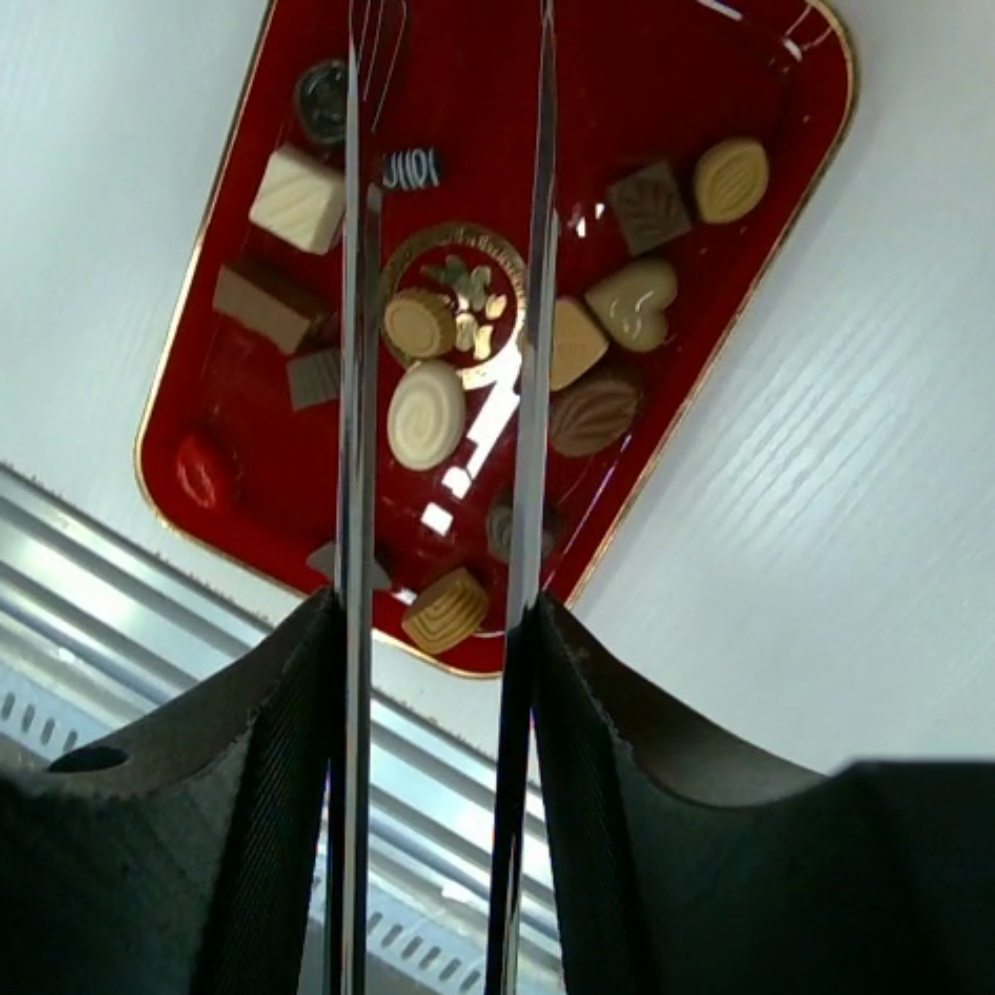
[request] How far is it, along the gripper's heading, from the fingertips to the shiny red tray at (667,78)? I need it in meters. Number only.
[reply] 0.168
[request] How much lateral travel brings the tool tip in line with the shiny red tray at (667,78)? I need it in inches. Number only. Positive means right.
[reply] +2.6
